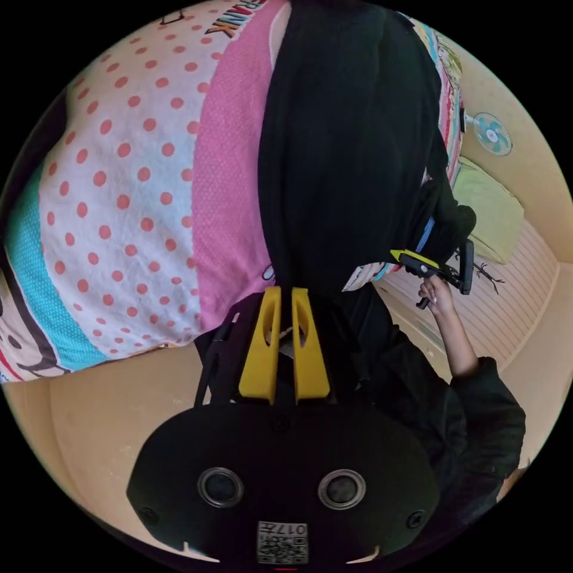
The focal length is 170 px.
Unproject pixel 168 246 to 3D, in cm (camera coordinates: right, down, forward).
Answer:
(-8.8, -3.2, 9.9)

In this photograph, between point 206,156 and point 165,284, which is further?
point 165,284

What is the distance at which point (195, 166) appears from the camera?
0.08 meters

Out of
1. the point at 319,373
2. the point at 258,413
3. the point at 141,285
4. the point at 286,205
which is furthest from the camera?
the point at 286,205

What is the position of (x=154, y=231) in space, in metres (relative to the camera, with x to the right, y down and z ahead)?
(-0.092, -0.040, 0.086)

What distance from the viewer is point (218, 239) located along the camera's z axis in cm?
12.3

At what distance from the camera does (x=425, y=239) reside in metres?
0.49

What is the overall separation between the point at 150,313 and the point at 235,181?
12.8 cm

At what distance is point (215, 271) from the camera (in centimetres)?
13.8

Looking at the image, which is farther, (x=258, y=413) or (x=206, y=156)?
(x=206, y=156)

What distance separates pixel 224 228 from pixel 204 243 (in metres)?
0.02

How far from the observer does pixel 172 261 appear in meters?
0.11

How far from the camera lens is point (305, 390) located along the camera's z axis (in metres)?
0.06

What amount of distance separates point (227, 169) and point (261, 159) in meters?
0.03

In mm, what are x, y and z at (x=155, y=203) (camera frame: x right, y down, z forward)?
(-86, -56, 77)

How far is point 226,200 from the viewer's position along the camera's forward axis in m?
0.11

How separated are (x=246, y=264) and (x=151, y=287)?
0.287ft

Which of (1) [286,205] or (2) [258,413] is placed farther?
(1) [286,205]

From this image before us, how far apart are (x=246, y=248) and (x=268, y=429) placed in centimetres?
13.6

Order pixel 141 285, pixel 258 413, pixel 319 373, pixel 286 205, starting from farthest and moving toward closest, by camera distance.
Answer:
pixel 286 205 → pixel 141 285 → pixel 319 373 → pixel 258 413

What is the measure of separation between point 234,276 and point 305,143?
0.441 ft

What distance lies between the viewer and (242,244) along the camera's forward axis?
14.0 centimetres

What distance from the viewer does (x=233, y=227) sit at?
12.6 cm
